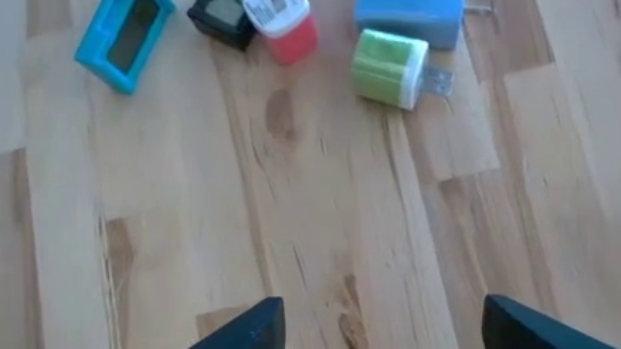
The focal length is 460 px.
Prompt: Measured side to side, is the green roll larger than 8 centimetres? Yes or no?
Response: no

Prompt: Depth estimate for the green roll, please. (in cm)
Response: 22.8 centimetres

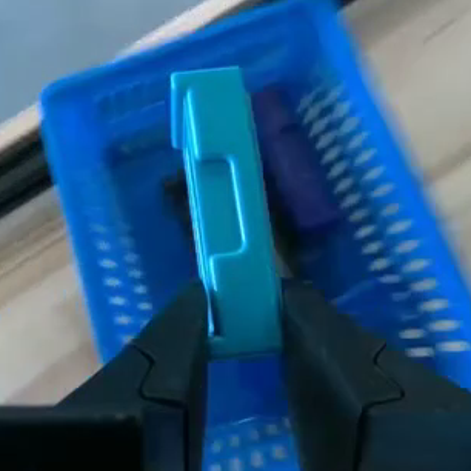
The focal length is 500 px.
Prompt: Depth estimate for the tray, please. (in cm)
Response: 20.4 centimetres

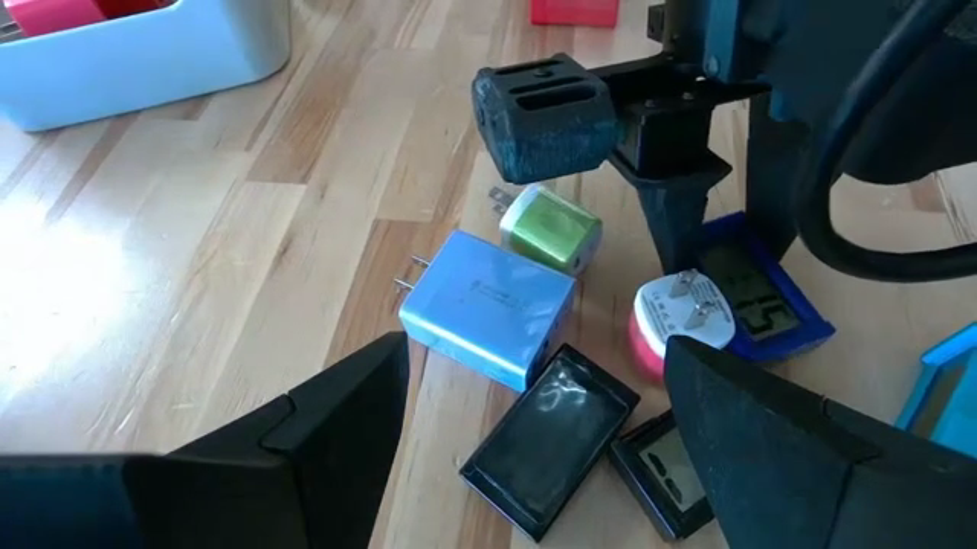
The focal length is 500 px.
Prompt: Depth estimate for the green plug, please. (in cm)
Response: 20.2 centimetres

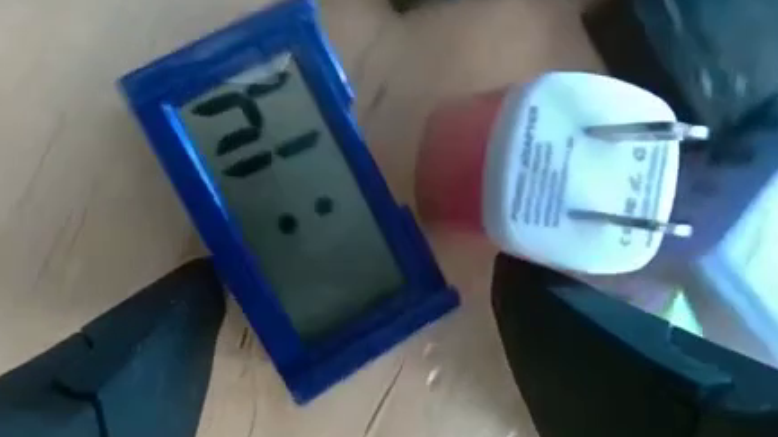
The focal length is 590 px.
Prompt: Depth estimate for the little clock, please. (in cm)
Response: 9.4 centimetres

